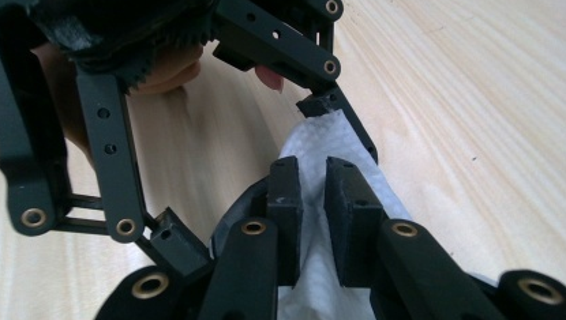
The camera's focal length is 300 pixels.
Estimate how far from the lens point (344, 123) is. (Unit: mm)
103
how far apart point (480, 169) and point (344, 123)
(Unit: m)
0.097
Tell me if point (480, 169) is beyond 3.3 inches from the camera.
yes
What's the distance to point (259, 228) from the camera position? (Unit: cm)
6.5
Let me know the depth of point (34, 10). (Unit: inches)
2.9
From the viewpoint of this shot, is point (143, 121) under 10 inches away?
yes
